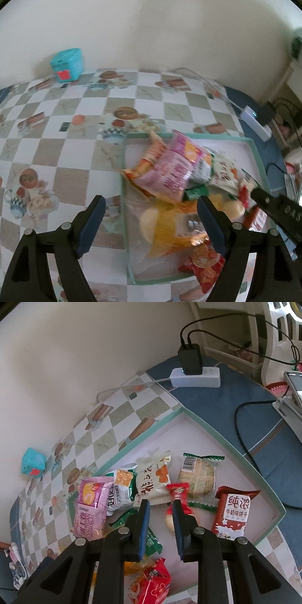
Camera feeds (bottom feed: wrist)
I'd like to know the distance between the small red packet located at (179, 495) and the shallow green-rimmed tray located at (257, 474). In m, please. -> 0.103
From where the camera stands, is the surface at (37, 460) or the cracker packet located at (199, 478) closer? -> cracker packet located at (199, 478)
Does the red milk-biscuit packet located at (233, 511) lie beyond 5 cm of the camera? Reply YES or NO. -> YES
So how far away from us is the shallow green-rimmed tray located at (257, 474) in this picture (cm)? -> 13.9
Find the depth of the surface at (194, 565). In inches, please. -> 5.4
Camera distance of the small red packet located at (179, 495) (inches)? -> 6.3
